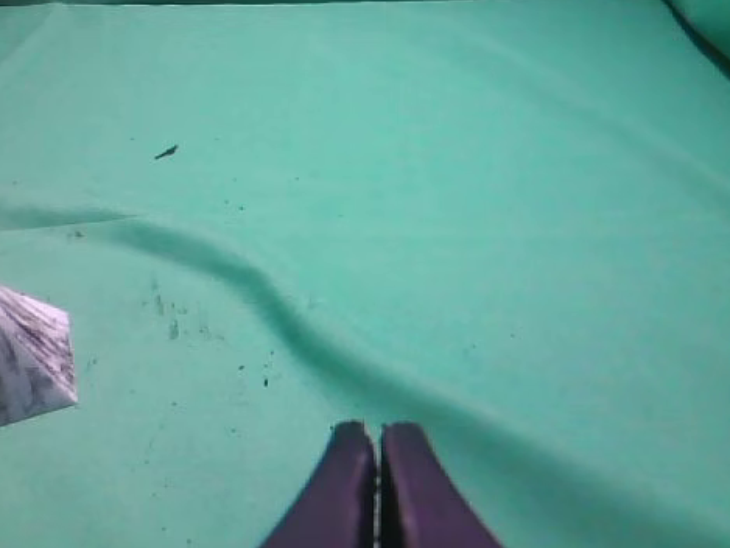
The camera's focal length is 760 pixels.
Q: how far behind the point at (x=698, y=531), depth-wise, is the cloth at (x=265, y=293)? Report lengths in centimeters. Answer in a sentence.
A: The depth gap between the point at (x=698, y=531) and the farther cloth at (x=265, y=293) is 10.6cm.
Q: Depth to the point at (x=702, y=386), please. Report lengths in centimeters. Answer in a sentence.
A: The camera's distance to the point at (x=702, y=386) comes out to 31.9cm.
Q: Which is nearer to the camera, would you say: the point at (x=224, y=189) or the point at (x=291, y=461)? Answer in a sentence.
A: Comparing the point at (x=224, y=189) and the point at (x=291, y=461), the smaller distance from the camera belongs to the point at (x=291, y=461).
